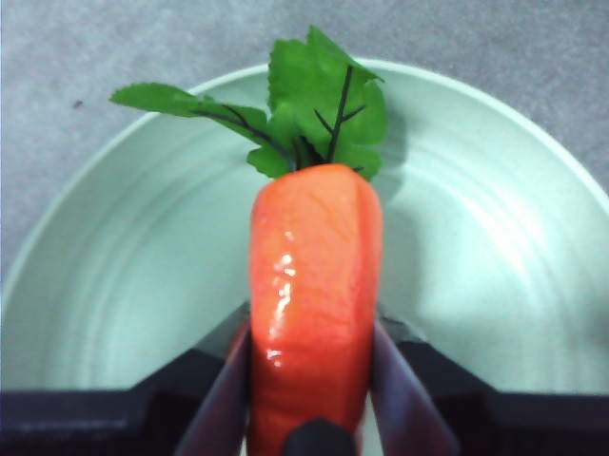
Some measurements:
camera depth of the carrot seen at [314, 257]	105 millimeters.
camera depth of pixel [584, 340]	129 millimeters.
camera depth of the plate seen at [115, 267]	166 millimeters.
